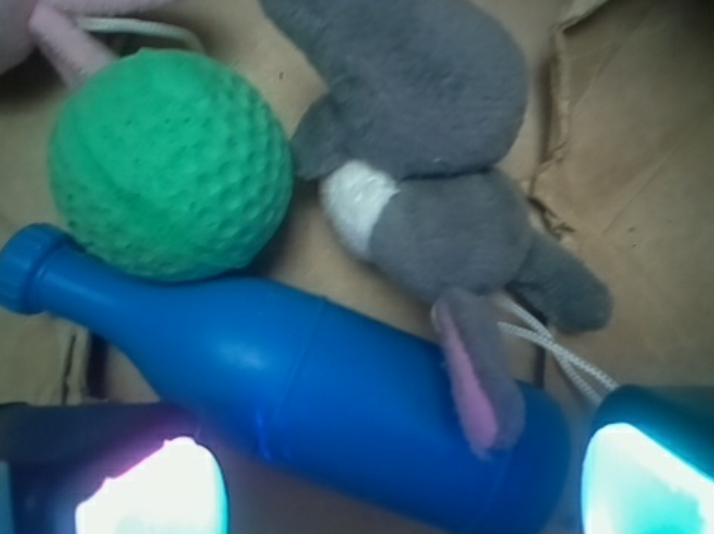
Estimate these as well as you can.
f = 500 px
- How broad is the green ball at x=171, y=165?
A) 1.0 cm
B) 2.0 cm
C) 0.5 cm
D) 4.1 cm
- D)
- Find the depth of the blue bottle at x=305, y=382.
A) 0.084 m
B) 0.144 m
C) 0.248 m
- A)
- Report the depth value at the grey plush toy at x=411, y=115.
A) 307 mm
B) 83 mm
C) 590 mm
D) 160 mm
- B)
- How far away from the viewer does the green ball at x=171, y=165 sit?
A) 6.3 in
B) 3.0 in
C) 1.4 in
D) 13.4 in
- B)
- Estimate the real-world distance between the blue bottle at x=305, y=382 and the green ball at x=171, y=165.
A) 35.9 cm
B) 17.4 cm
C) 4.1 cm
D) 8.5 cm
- C)
